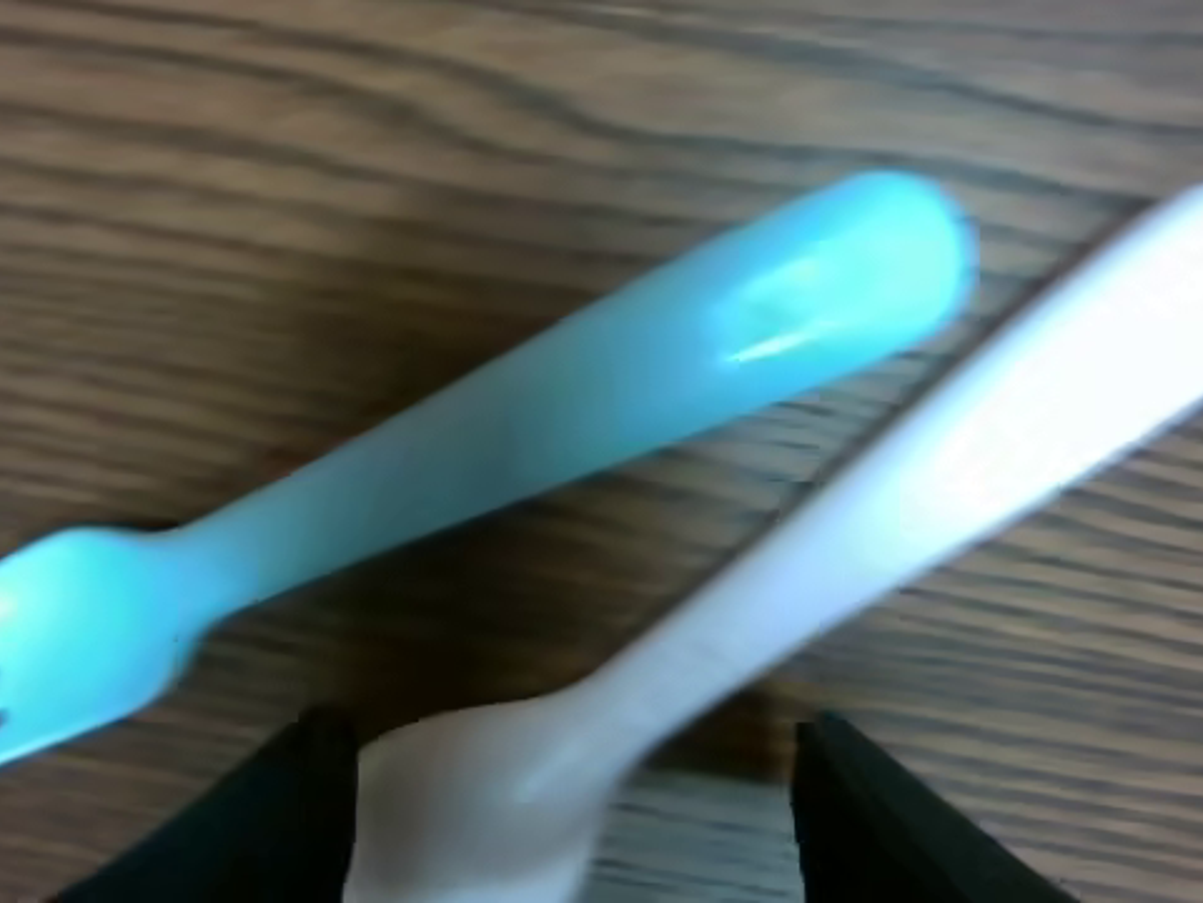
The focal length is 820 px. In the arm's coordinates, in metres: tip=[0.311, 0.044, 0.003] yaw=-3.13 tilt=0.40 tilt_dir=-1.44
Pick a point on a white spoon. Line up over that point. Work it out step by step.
White spoon: pixel (492, 778)
Spot straight below the gripper: (578, 712)
Error right in the image: about -0.011 m
Error up in the image: about -0.008 m
Image right, in the arm's axes = (cos(yaw), sin(yaw)) = (cos(-3.13), sin(-3.13)) = (-1.000, -0.012)
Image up, in the arm's axes = (-sin(yaw), cos(yaw)) = (0.012, -1.000)
Move = error right * image right + error up * image up = -0.011 * (-1.000, -0.012) + (-0.008) * (0.012, -1.000) = (0.011, 0.008) m
New position = tip + move = (0.311, 0.044) + (0.011, 0.008) = (0.322, 0.052) m
Length of the move = sqrt(0.011^2 + 0.008^2) = 0.014 m
Lined up before the move (within 0.02 m)? 0.014 < 0.02, so yes
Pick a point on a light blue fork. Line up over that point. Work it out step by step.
Light blue fork: pixel (810, 292)
Spot straight below the gripper: (578, 712)
Error right in the image: about 0.028 m
Error up in the image: about 0.053 m
Image right, in the arm's axes = (cos(yaw), sin(yaw)) = (cos(-3.13), sin(-3.13)) = (-1.000, -0.012)
Image up, in the arm's axes = (-sin(yaw), cos(yaw)) = (0.012, -1.000)
Move = error right * image right + error up * image up = 0.028 * (-1.000, -0.012) + 0.053 * (0.012, -1.000) = (-0.027, -0.053) m
New position = tip + move = (0.311, 0.044) + (-0.027, -0.053) = (0.284, -0.009) m
Length of the move = sqrt((-0.027)^2 + (-0.053)^2) = 0.059 m
Lined up before the move (within 0.02 m)? 0.059 >= 0.02, so no
